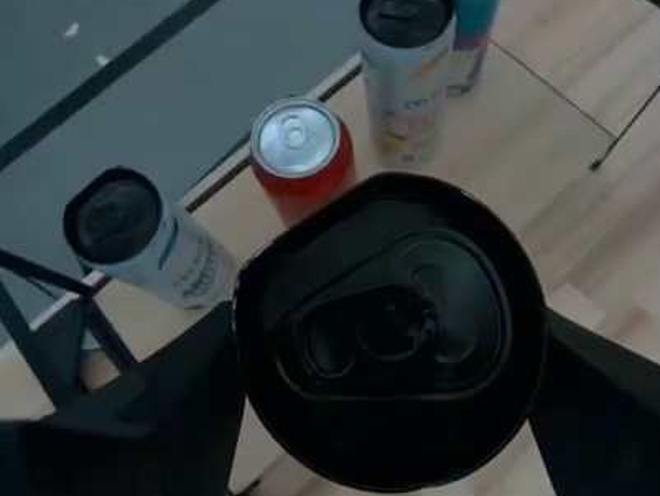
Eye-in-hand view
point (277, 18) depth estimate:
1595 mm.
camera depth of point (178, 447):
64 mm.
distance camera to point (377, 374):
90 mm.
estimated depth of point (354, 182):
354 mm.
measured depth of point (41, 33):
1699 mm.
estimated 3D distance, point (545, 409) to point (277, 18):
1677 mm.
point (285, 7)/point (545, 409) farther from lens:
Point (285, 7).
